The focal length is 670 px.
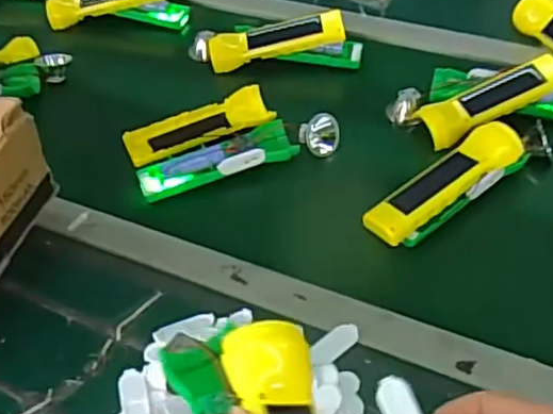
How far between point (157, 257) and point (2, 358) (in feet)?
0.518

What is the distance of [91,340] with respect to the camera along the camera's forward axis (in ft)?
1.809

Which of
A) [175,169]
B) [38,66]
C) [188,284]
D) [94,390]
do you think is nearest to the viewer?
[94,390]

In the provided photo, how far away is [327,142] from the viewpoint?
71.6 cm

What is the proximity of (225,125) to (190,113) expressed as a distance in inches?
1.68

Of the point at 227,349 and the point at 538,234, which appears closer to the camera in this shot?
the point at 227,349

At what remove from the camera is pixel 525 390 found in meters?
0.509

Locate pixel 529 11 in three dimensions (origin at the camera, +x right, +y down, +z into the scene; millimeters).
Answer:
(320, -249, 858)

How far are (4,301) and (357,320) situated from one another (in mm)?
307

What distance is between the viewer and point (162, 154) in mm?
723

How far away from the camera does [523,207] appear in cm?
69.9

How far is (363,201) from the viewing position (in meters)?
0.702

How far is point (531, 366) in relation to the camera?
0.516 m

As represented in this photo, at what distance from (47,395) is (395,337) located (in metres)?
0.281

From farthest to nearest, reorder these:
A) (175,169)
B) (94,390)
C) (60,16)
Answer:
(60,16), (175,169), (94,390)

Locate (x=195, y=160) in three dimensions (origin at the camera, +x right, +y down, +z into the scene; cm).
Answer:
(-8.3, -4.8, 68.1)

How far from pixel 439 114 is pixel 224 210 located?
0.822 feet

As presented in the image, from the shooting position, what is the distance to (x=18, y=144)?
0.486 meters

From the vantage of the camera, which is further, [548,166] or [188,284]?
[548,166]

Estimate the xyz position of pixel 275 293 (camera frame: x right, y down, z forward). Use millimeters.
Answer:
(-1, 75, 579)

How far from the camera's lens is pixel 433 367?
0.527 m

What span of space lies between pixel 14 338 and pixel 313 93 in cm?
46.0

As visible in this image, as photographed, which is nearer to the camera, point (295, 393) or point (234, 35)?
point (295, 393)
